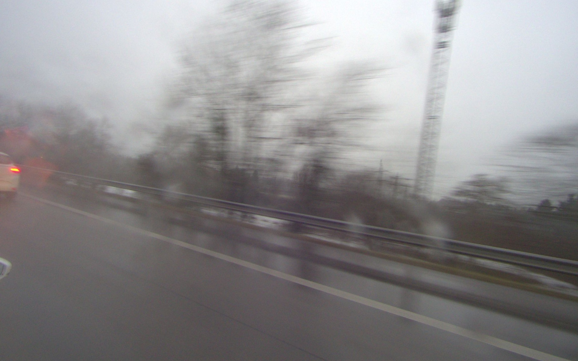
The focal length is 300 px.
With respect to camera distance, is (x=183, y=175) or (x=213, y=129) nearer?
(x=213, y=129)

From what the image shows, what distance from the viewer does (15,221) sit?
8671 mm

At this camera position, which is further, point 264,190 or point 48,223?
point 264,190

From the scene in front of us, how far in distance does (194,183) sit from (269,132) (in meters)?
5.60

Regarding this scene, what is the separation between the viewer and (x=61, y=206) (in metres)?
8.15

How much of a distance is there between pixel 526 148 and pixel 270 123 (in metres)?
12.4

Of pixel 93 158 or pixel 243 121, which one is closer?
pixel 243 121

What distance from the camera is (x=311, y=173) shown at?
46.0 ft

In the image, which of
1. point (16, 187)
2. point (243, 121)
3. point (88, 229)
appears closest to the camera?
point (88, 229)

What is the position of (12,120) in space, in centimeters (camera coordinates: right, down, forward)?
(-790, -188, 846)

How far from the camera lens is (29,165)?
8949 mm

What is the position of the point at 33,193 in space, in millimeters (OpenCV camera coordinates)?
(-7865, 152, 9088)

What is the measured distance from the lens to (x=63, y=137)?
31.4 metres

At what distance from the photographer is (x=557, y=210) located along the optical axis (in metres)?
14.7

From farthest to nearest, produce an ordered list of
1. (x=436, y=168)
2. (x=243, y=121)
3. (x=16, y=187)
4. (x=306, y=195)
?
(x=243, y=121)
(x=306, y=195)
(x=436, y=168)
(x=16, y=187)

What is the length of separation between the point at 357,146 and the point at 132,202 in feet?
38.9

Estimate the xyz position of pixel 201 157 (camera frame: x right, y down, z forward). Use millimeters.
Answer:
(-5461, -1850, 18200)

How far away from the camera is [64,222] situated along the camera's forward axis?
24.2 feet

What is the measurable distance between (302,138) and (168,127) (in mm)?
8307

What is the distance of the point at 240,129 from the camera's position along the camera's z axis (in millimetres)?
18555

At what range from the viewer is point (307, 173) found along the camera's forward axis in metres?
14.1

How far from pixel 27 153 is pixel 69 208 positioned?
6.32 ft

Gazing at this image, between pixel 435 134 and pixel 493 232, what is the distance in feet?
13.4
